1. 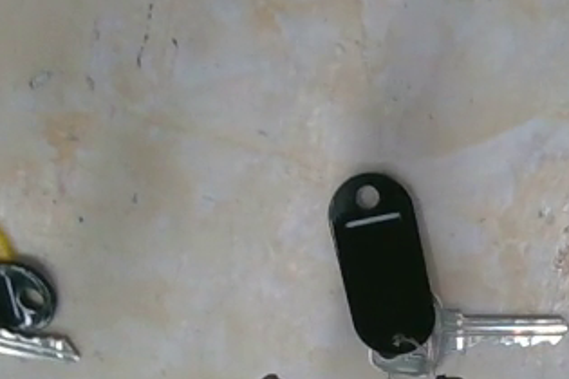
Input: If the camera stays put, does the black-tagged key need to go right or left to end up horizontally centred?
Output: left
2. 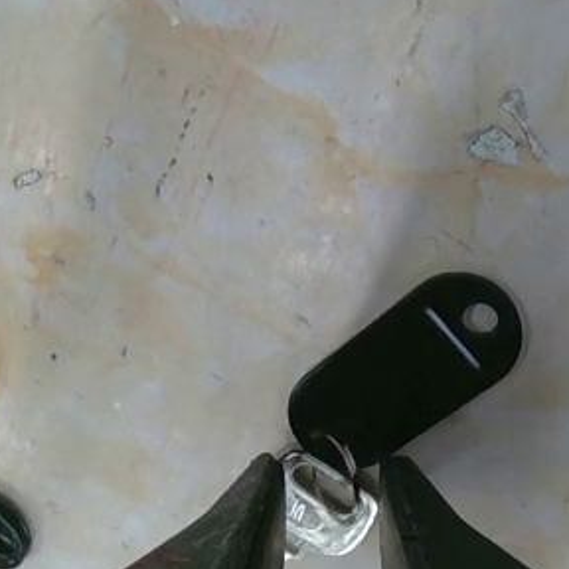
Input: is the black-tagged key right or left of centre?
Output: right
